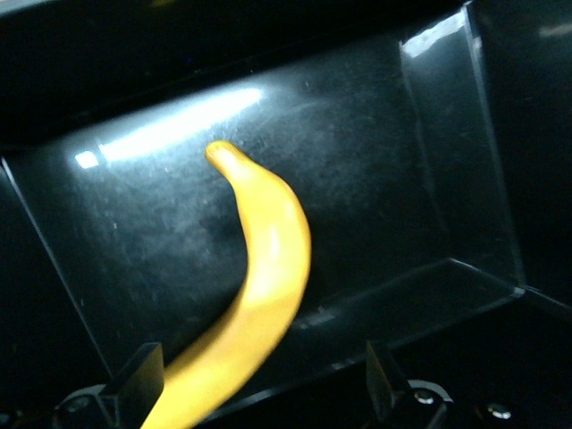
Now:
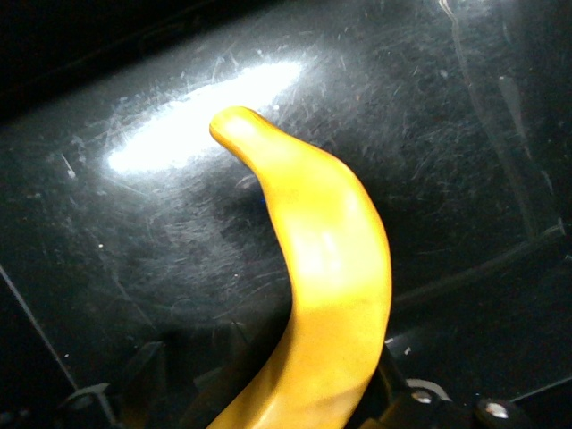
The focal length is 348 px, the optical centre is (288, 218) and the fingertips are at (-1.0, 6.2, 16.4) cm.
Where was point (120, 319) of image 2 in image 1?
[123, 277]
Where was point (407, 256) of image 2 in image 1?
[323, 243]
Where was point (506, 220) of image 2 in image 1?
[386, 223]
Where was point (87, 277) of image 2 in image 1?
[102, 246]
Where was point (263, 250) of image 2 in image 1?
[227, 235]
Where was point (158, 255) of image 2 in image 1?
[155, 234]
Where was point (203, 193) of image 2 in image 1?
[189, 194]
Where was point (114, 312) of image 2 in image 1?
[120, 272]
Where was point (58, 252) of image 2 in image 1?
[84, 229]
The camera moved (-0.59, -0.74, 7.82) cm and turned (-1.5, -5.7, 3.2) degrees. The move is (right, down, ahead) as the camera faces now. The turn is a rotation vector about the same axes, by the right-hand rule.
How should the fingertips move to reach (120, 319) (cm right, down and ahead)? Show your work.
Match in image 1: (123, 277)
Lens distortion: small
Corrected for the turn = (123, 277) rotated by (1.5, 5.7, -3.2) degrees = (167, 273)
Disparity in x = 167 - 120 = 47 px
Pixels from centre = 167 - 288 = -121 px
Depth = (focal length · move right - pixels from centre · move ahead) / disparity = (348 · (-0.59) - (-121) · 7.82) / 47 = (-205.32 - (-946.22)) / 47 = 740.9 / 47 = 15.8 cm
Right of the camera = (x - centre x) · depth / focal length = (120 - 288) · 15.8 / 348 = -7.6 cm
Down from the camera = (y - centre y) · depth / focal length = (319 - 218) · 15.8 / 348 = 4.6 cm
From the fingertips = (right, down, depth) - fingertips = (-7.6, 4.6, 15.8) - (-1.0, 6.2, 16.4) = (-6.6, -1.6, -0.6) cm
Between the fingers? no
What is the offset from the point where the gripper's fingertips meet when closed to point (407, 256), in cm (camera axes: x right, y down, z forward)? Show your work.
Match in image 1: (323, 243)
Lens distortion: small
Corrected for the turn = (323, 243) rotated by (1.5, 5.7, -3.2) degrees = (359, 231)
Disparity in x = 359 - 407 = -48 px
Pixels from centre = 359 - 288 = 71 px
Depth = (focal length · move right - pixels from centre · move ahead) / disparity = (348 · (-0.59) - 71 · 7.82) / (-48) = (-205.32 - 555.22) / (-48) = -760.54 / (-48) = 15.8 cm
Right of the camera = (x - centre x) · depth / focal length = (407 - 288) · 15.8 / 348 = 5.4 cm
Down from the camera = (y - centre y) · depth / focal length = (256 - 218) · 15.8 / 348 = 1.7 cm
From the fingertips = (right, down, depth) - fingertips = (5.4, 1.7, 15.8) - (-1.0, 6.2, 16.4) = (6.4, -4.5, -0.6) cm
Between the fingers? no
